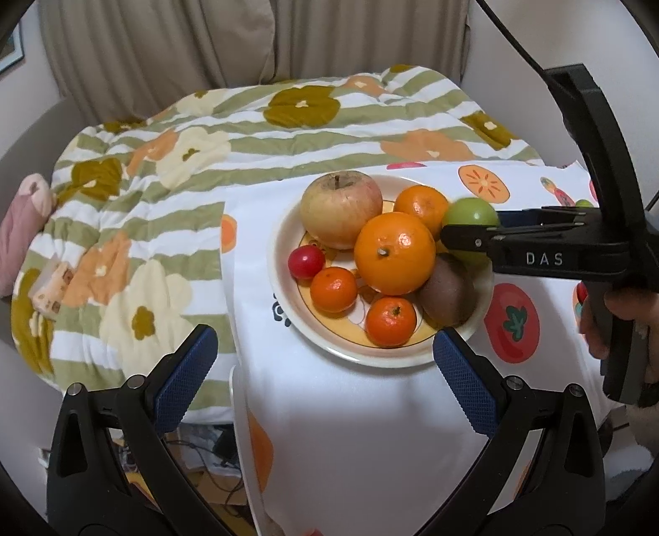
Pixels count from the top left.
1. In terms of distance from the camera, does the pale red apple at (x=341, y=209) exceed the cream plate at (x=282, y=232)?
no
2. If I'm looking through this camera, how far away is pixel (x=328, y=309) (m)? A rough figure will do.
0.19 m
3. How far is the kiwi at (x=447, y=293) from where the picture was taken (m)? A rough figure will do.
0.18 m
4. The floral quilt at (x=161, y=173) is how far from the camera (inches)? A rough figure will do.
24 in
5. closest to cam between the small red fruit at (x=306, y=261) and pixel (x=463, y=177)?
the small red fruit at (x=306, y=261)
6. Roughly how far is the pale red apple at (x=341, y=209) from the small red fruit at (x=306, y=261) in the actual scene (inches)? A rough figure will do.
2 in
